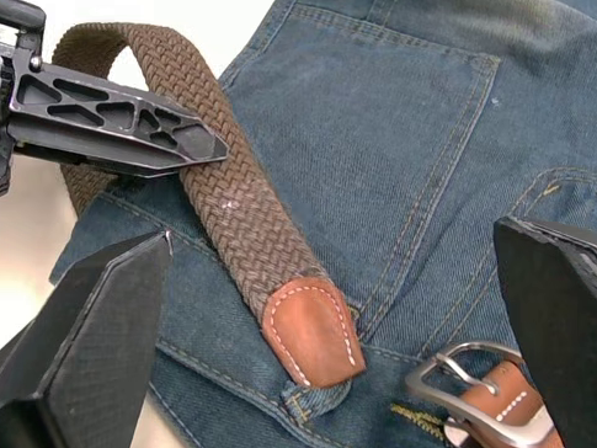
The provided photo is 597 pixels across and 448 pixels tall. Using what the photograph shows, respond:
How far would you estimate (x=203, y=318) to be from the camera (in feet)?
0.62

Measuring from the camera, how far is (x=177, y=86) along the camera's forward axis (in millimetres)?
206

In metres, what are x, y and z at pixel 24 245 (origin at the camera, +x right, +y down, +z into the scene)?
(-0.135, 0.010, 0.238)

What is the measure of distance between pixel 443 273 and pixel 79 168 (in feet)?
0.61

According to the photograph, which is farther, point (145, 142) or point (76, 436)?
point (145, 142)

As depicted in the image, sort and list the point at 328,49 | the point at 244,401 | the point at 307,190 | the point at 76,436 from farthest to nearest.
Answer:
1. the point at 328,49
2. the point at 307,190
3. the point at 244,401
4. the point at 76,436

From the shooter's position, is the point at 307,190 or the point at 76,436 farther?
the point at 307,190

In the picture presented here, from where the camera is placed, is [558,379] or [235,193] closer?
[558,379]

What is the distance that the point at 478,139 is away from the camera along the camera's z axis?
0.24 metres

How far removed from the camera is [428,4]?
0.30m

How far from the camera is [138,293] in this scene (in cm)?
8.5

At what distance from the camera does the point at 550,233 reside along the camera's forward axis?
0.08m

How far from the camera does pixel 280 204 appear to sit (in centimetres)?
20.5

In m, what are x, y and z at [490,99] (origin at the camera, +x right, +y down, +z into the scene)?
(0.108, -0.070, 0.260)

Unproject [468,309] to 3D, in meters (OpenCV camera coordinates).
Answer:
(0.067, 0.033, 0.188)

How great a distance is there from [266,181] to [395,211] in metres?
0.06

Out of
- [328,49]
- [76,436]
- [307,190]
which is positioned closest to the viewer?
[76,436]

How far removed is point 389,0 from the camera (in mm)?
312

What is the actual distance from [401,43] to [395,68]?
0.94 inches

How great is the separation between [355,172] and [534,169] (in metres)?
0.09

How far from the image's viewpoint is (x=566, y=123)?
0.24m

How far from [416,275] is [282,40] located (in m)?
0.18

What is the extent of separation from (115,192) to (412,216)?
0.14 meters
